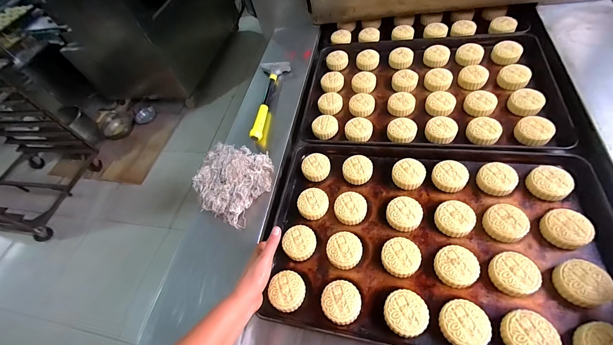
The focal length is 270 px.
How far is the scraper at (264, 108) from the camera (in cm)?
78.8
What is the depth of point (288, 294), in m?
0.488
